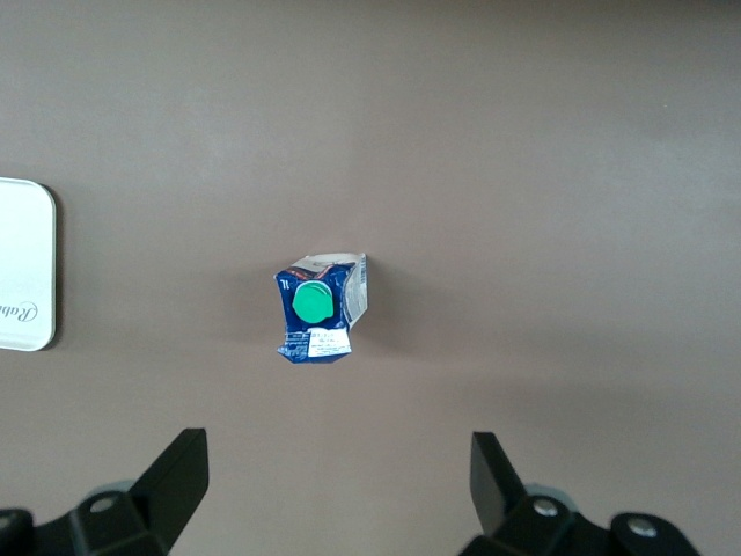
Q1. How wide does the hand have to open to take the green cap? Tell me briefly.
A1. Close to 3.4 cm.

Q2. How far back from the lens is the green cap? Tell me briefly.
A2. I'd say 36.2 cm.

